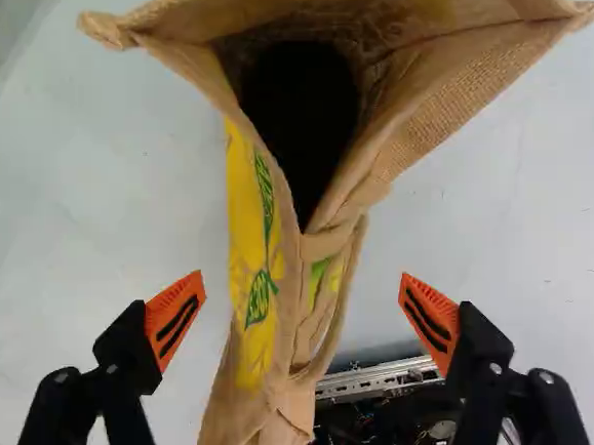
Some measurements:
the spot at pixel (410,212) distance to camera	45.0 centimetres
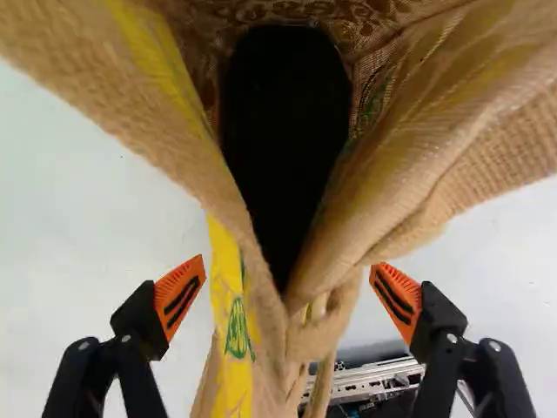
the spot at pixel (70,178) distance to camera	33.6 centimetres
